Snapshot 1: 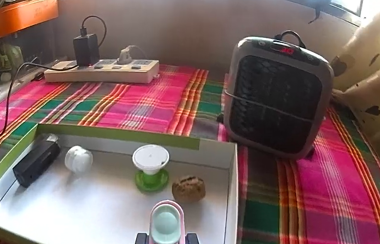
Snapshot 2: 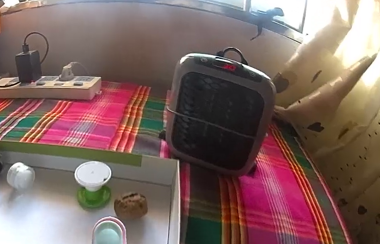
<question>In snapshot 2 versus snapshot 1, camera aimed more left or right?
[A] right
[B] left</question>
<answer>[A]</answer>
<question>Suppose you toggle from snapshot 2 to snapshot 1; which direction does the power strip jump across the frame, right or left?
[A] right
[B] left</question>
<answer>[A]</answer>
